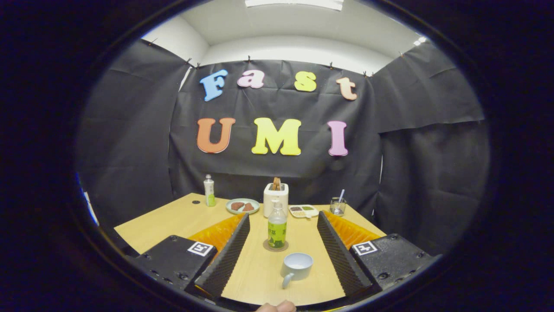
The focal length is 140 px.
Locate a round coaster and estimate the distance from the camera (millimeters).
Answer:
(271, 249), 386 millimeters

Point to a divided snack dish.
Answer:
[303,211]

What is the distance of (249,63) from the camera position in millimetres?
982

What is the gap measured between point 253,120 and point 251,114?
0.216ft

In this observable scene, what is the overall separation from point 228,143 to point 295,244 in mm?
827

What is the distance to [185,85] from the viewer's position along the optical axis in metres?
0.87

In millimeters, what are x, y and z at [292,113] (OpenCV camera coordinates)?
(85, -390, 995)

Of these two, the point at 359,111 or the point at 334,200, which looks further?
the point at 359,111

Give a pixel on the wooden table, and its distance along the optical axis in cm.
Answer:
[173,221], 42.7 cm

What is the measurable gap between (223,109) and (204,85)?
0.40m

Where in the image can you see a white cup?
[296,267]

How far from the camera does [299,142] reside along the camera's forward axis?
973mm

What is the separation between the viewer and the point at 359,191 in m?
0.97

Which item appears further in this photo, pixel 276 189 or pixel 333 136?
pixel 333 136

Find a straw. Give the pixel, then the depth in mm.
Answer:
(341, 195), 738 mm

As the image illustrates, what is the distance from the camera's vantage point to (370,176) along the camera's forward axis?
3.202ft

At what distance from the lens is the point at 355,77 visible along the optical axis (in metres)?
1.01

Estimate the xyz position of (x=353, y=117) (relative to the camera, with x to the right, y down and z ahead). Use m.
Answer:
(0.591, -0.387, 0.975)

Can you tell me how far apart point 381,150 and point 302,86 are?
0.92 meters

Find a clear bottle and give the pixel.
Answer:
(277, 226)

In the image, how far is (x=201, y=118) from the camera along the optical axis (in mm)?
928

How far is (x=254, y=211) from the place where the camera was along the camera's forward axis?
2.250 feet
